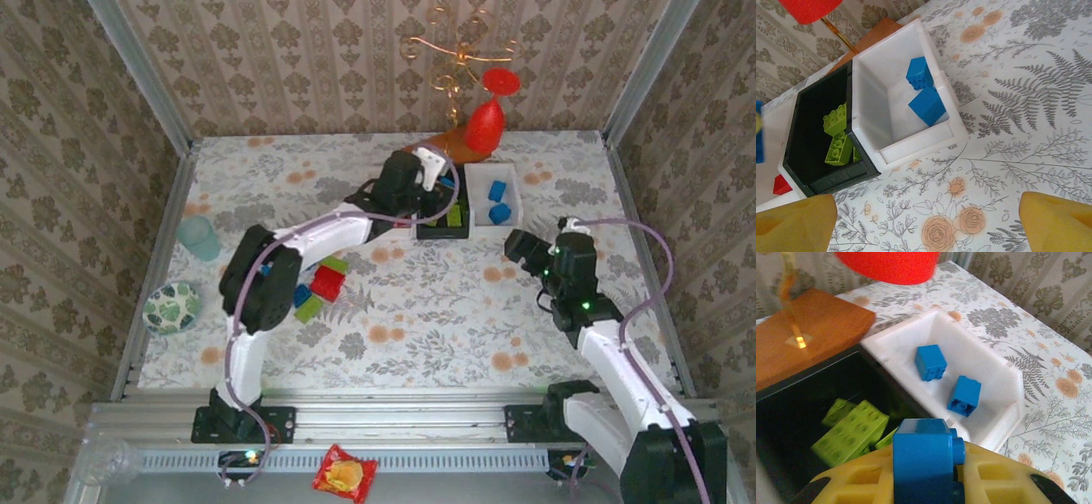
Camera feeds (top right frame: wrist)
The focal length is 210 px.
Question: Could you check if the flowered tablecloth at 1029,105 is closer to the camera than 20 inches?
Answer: Yes

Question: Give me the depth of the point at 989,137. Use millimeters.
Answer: 247 millimeters

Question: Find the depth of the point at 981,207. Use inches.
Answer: 8.5 inches

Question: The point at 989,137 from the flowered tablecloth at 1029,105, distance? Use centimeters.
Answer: 6.0 centimeters

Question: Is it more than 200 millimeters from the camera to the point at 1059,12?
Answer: Yes

